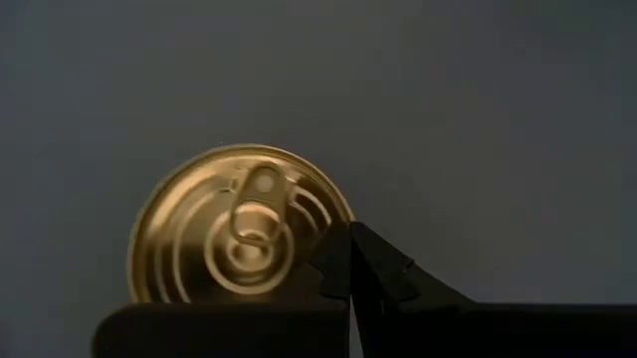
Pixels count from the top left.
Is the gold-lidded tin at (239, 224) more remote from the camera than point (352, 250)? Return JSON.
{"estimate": true}

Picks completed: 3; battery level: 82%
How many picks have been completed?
3 picks have been completed.

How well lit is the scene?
The scene is dim, with dark shadows near the bottom.

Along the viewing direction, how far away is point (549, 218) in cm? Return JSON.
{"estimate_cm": 17.8}

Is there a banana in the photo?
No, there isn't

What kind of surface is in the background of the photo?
A plain grey surface

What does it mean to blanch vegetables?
Boil briefly, then cool in ice water

